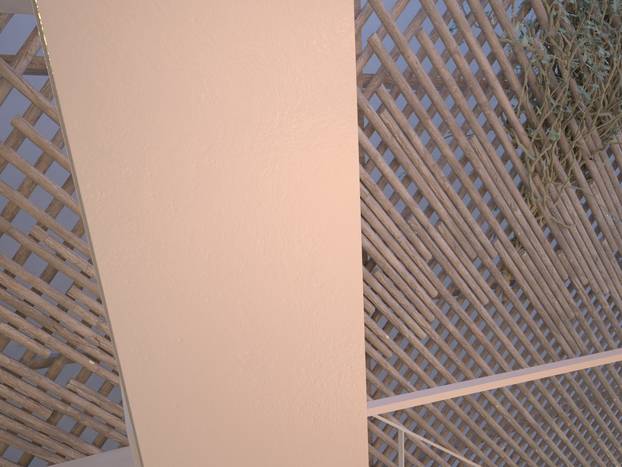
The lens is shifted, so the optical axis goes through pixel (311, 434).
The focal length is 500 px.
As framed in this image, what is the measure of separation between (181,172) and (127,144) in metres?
0.03

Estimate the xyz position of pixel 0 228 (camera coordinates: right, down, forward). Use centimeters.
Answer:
(-82, -55, 132)

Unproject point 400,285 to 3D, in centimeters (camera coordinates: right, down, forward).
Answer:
(35, -59, 197)

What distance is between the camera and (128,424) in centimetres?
48

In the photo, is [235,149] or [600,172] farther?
[600,172]

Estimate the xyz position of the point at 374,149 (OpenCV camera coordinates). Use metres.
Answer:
(0.22, -0.99, 1.74)

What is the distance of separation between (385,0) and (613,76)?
160 cm

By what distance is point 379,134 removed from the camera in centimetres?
175

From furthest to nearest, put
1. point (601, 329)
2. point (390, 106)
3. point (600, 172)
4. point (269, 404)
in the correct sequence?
1. point (601, 329)
2. point (600, 172)
3. point (390, 106)
4. point (269, 404)

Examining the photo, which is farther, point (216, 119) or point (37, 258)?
point (37, 258)

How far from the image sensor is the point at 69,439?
61.9 inches

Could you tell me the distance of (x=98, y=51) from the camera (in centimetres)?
22

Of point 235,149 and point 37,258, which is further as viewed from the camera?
point 37,258

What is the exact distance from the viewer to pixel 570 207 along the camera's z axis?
2.26 meters

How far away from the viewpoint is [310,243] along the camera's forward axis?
287mm

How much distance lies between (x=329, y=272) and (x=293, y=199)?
45mm

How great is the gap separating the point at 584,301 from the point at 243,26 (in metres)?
2.73

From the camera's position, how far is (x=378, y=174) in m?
3.30

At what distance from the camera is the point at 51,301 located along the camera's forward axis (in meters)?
2.86

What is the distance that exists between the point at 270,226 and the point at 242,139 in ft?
0.14

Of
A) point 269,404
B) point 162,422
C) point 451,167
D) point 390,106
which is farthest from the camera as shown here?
point 451,167

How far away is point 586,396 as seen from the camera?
2881 millimetres

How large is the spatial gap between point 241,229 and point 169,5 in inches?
3.8
